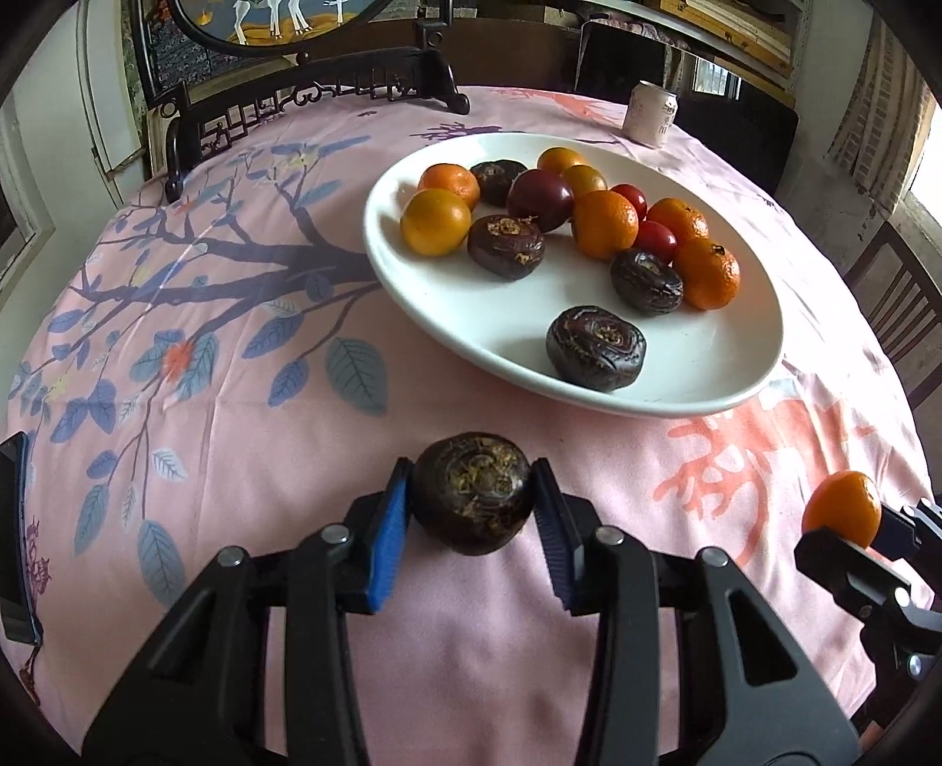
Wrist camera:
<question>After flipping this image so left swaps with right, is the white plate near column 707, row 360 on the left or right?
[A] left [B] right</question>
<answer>A</answer>
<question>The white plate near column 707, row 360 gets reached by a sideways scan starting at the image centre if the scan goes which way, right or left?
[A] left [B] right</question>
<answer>B</answer>
